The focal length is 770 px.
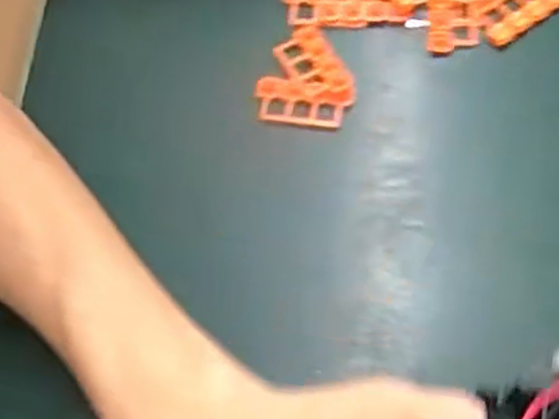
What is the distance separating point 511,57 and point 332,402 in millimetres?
269

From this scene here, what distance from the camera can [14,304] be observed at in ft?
1.068

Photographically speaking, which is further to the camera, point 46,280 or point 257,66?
point 257,66

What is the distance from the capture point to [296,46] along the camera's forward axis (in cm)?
46.0

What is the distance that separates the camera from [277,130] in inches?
17.35

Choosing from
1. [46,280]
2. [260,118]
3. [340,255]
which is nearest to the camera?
[46,280]

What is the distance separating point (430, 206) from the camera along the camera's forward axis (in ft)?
1.350

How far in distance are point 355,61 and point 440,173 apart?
0.087m

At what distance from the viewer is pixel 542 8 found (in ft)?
1.495

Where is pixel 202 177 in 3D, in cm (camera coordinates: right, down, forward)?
(-4.0, -1.6, 42.6)

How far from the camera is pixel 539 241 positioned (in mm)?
396

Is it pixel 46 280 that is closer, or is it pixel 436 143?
pixel 46 280

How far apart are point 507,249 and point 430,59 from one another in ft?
0.414

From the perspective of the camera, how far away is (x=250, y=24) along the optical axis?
1.537 feet

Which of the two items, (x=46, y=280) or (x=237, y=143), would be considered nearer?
(x=46, y=280)

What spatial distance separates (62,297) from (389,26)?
0.862 feet

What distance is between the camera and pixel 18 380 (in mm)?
401

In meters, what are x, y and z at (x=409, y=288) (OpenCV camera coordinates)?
(0.068, 0.041, 0.395)

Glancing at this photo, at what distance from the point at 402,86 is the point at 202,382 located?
236 mm

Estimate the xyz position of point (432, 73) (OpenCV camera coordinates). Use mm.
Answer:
(89, -79, 449)

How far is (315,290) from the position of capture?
39.5 cm

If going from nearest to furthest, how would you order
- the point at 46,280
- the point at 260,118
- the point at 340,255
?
the point at 46,280 < the point at 340,255 < the point at 260,118

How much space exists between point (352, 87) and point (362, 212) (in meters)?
0.078
